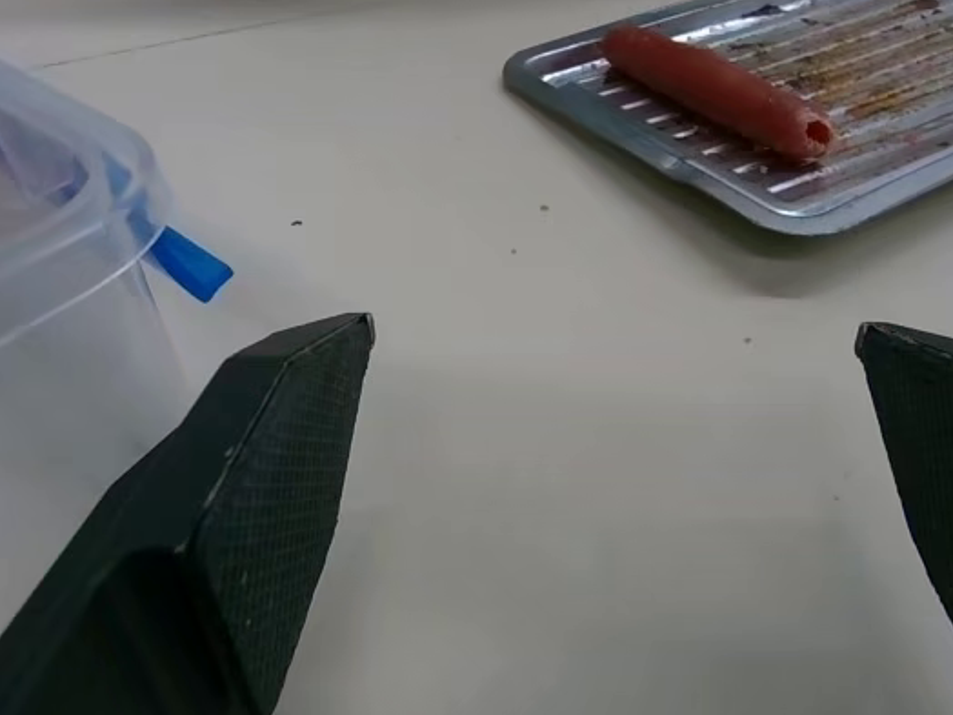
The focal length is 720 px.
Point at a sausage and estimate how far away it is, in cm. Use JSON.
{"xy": [699, 79], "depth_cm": 20.8}
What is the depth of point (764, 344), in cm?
13.8
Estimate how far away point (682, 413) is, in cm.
12.4
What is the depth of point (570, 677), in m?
0.093
